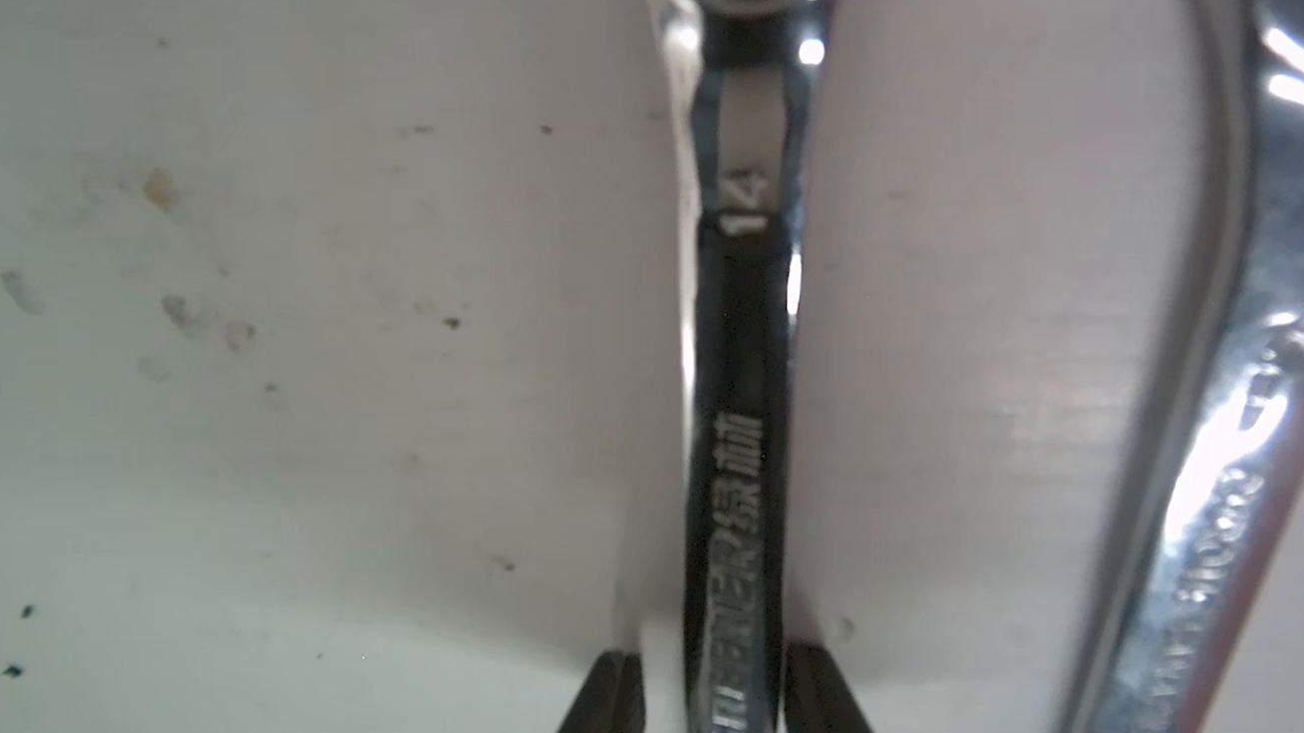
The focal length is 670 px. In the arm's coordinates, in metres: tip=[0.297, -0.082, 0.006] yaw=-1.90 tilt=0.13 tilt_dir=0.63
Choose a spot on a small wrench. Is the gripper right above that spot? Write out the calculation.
Small wrench: pixel (738, 333)
Going straight down, the gripper lands at: (720, 678)
Offset right in the picture ≈ 0.003 m
Offset up in the picture ≈ 0.053 m
Picture right, in the arm's axes = (cos(yaw), sin(yaw)) = (cos(-1.90), sin(-1.90)) = (-0.323, -0.946)
Picture up, in the arm's axes = (-sin(yaw), cos(yaw)) = (0.946, -0.323)
Move = offset right · picture right + offset up · picture up = 0.003 · (-0.323, -0.946) + 0.053 · (0.946, -0.323) = (0.049, -0.020) m
New position = tip + move = (0.297, -0.082) + (0.049, -0.020) = (0.346, -0.102) m
Distance to move = √(0.049² + (-0.020)²) = 0.053 m
Lined up (within 0.02 m)? 0.053 ≥ 0.02, so no
